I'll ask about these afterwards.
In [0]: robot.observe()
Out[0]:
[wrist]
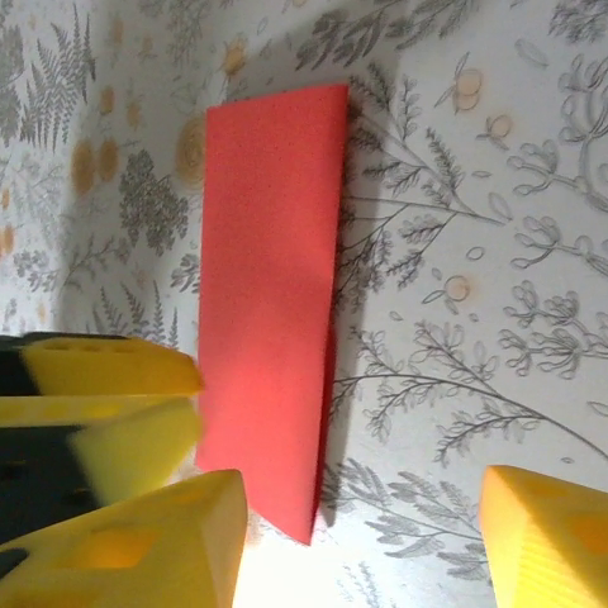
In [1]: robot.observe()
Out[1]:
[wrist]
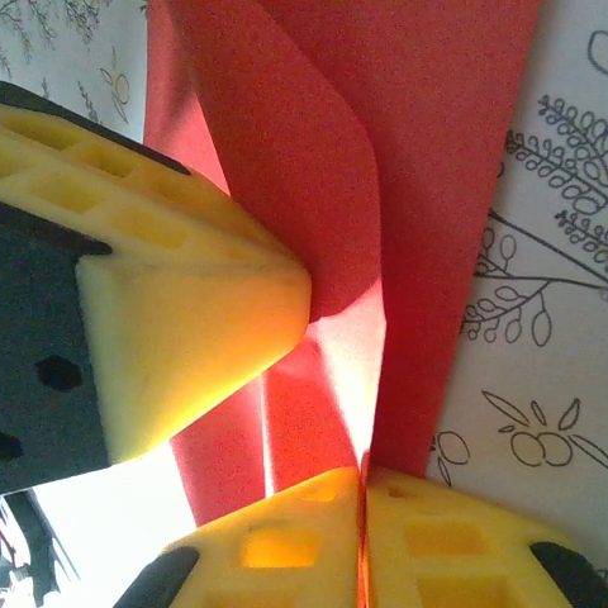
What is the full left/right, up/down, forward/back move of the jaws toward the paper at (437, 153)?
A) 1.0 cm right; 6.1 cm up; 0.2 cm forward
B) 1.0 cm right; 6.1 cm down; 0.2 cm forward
A
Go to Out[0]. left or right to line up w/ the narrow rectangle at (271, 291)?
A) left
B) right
A
